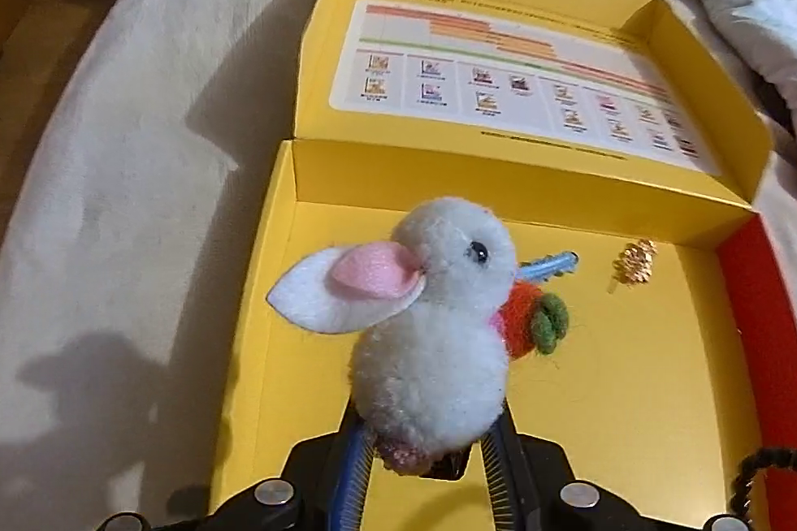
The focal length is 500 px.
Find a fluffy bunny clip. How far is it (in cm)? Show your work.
Position in the image: (424, 293)
Endpoints: (371, 242), (496, 415)
Size in pixels = √((496 − 371)² + (415 − 242)²) = 213 px
True size ≈ 4.4 cm
Depth = focal length × true size ÷ size in pixels = 500 × 4.4 ÷ 213 = 10.3 cm
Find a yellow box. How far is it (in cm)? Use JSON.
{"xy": [645, 396], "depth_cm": 27.5}
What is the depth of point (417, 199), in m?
0.310
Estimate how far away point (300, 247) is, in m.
0.294
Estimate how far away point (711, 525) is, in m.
0.066
